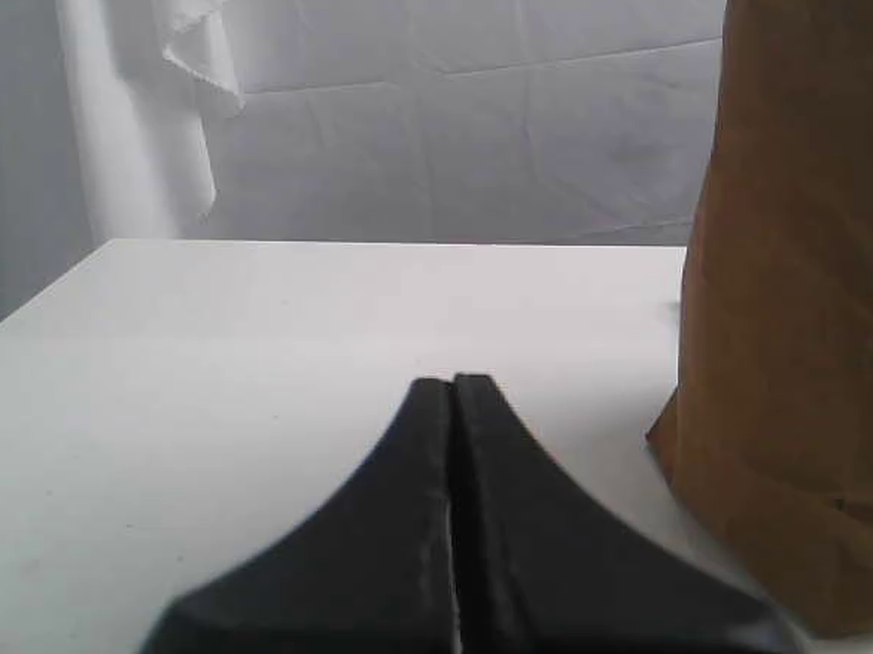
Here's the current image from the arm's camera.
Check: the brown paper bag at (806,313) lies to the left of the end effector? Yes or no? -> no
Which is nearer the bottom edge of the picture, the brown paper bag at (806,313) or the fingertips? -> The fingertips are closer to the bottom edge than the brown paper bag at (806,313).
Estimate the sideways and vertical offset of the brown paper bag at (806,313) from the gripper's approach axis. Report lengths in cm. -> Go 13.3cm to the right and 4.3cm down.
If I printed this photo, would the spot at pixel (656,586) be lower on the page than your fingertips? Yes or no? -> Yes.
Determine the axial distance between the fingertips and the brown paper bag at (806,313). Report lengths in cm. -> It's 15.1cm.
